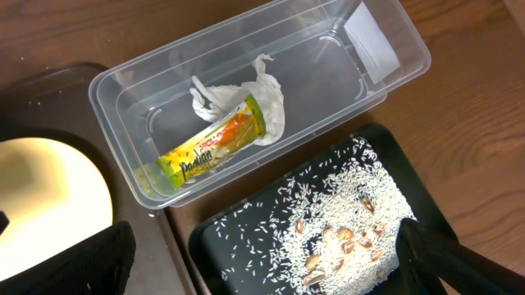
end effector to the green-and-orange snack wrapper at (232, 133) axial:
20.7 centimetres.
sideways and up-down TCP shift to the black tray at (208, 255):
6.2 centimetres to the left, 17.7 centimetres down.
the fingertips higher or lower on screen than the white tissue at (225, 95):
Lower.
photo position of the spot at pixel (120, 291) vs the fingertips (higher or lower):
Lower.
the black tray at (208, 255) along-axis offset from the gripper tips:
16.0 centimetres.
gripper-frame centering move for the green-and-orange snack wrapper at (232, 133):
3.2 centimetres to the left, 4.1 centimetres down.
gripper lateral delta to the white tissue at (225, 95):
4.3 centimetres to the left.
